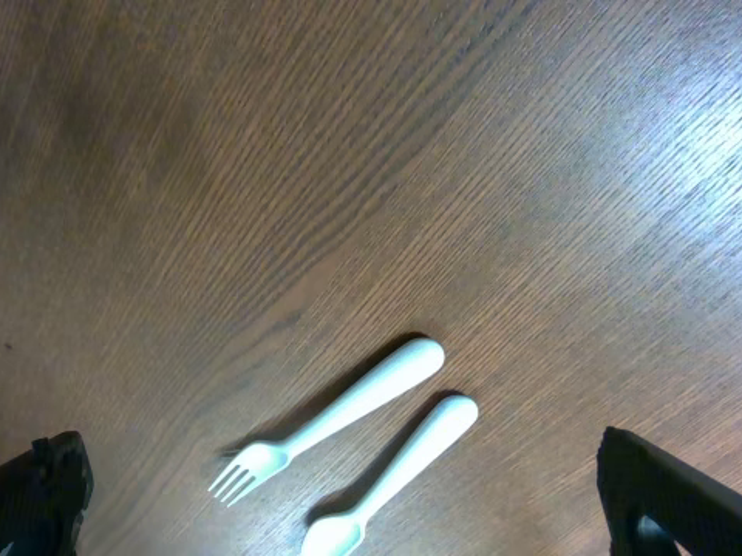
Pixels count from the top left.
What is the distance that the fingertips are from the fork at x=413, y=363?
approximately 0.157 m
How far does the TCP still need to travel forward to reach the level of the white spoon at x=436, y=439?
approximately 0.136 m
Work out how far left or right the white spoon at x=436, y=439 is from the claw.
right 0.056 m
